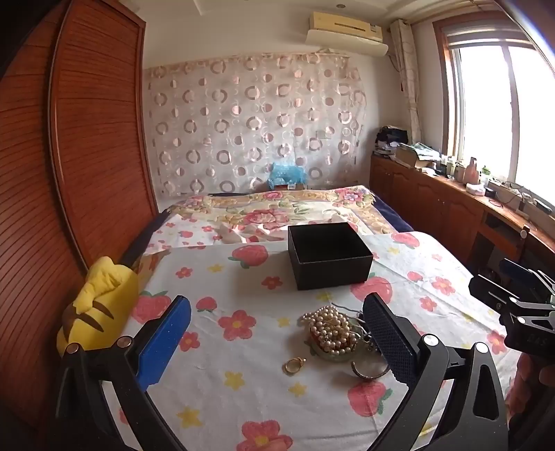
**Question:** The yellow plush toy at (101, 305) — depth? (in meters)
**Answer:** The camera is 0.391 m from the yellow plush toy at (101, 305).

**Question:** Pixel (133, 230) — depth? (in meters)
**Answer:** The camera is 0.970 m from pixel (133, 230).

**Question:** The floral quilt at (278, 208) — depth? (in meters)
**Answer:** The camera is 1.365 m from the floral quilt at (278, 208).

**Question:** Pixel (289, 324) — depth? (in meters)
**Answer:** The camera is 0.284 m from pixel (289, 324).

**Question:** Pixel (283, 146) — depth? (in meters)
**Answer:** The camera is 2.069 m from pixel (283, 146).

